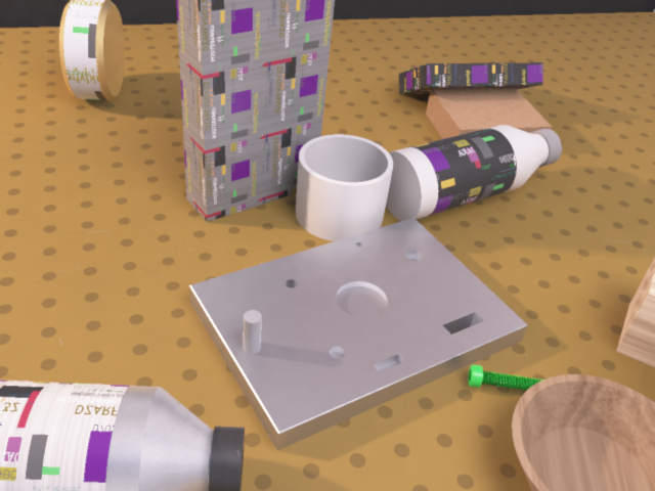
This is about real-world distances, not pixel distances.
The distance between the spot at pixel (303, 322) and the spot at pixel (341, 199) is 10.0 centimetres.
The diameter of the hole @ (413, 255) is 1.1 centimetres.
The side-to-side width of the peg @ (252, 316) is 1.0 centimetres.
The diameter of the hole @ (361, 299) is 3.2 centimetres.
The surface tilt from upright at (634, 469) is 90 degrees.
